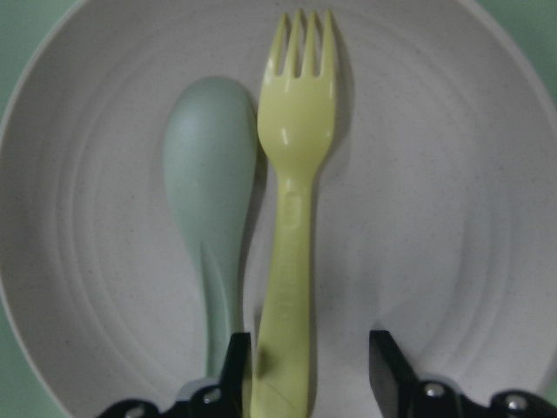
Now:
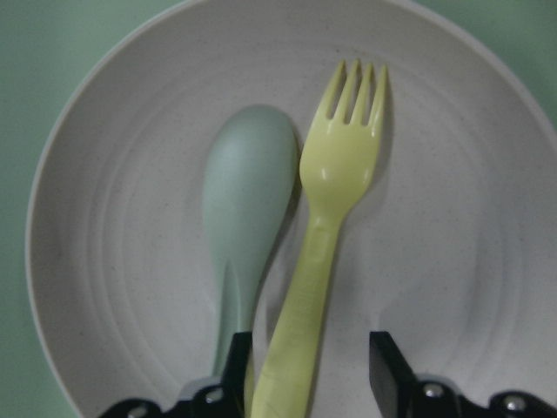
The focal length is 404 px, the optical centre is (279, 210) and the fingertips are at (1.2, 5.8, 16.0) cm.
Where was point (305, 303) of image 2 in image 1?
[289, 274]
